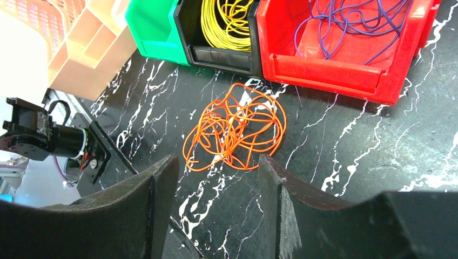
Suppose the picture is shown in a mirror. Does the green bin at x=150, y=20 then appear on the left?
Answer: no
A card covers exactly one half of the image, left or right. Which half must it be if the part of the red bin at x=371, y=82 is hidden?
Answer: right
